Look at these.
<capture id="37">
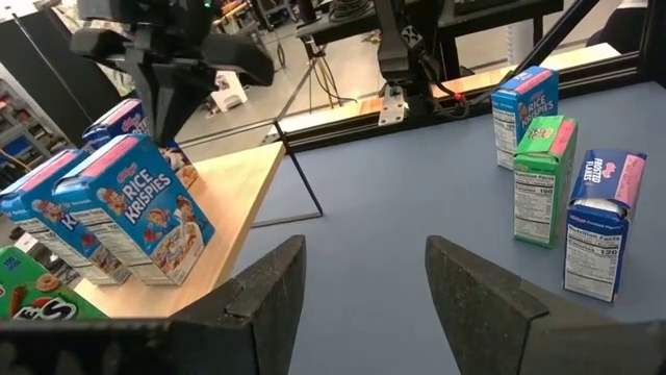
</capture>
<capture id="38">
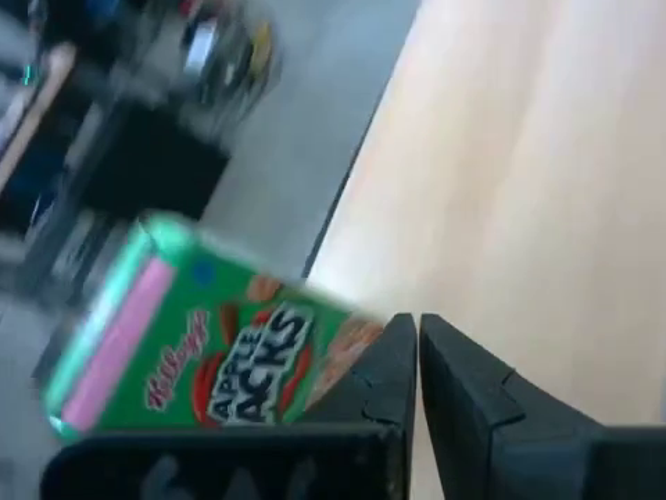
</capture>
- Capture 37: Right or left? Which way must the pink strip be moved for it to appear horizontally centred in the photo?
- left
